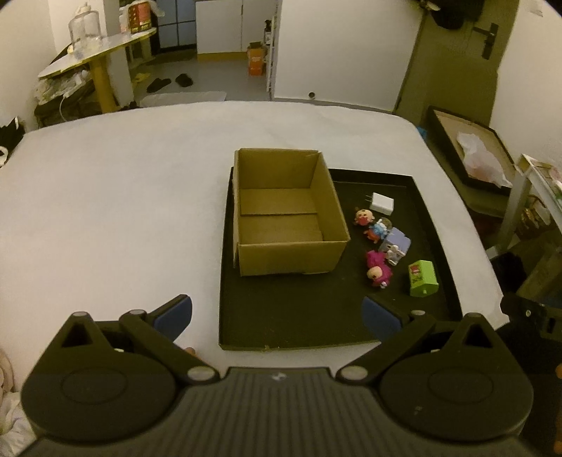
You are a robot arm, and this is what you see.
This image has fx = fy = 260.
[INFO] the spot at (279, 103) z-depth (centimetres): 75.0
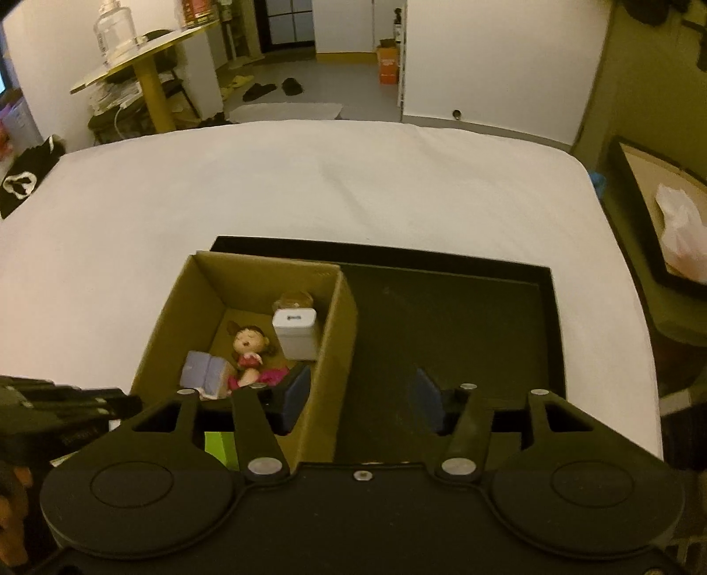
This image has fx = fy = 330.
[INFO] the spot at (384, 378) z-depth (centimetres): 30.1
